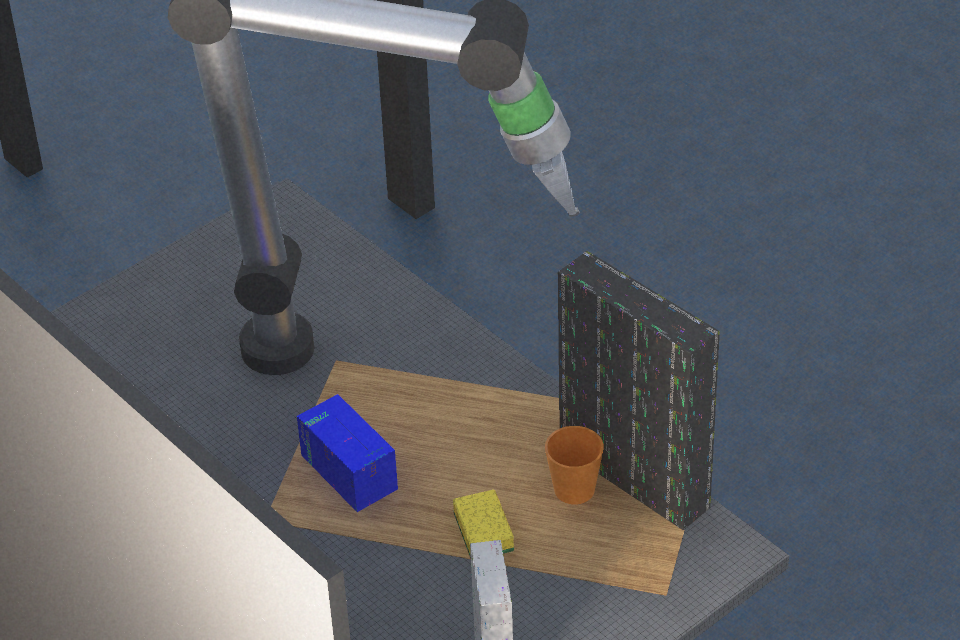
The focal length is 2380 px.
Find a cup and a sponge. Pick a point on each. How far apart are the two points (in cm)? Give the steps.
Cup: at (574, 462), depth ≈ 309.8 cm
Sponge: at (483, 520), depth ≈ 302.3 cm
Offset in the image plane ≈ 13.7 cm
Depth offset = 309.8 - 302.3 = 7.5 cm
Total distance = √(offset in the image plane² + depth offset²) = √(13.7² + 7.5²) = 15.6 cm
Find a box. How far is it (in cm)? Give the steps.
Location: (347, 452)
Edges: (307, 411), (388, 494)
Size in pixels = √((388 - 307)² + (494 - 411)²) = 116 px
True size ≈ 15.3 cm
Depth = focal length · true size / size in pixels = 2380 · 15.3 / 116 = 313.9 cm
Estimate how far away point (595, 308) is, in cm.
291.6
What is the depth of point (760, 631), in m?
3.989
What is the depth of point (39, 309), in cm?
260.4
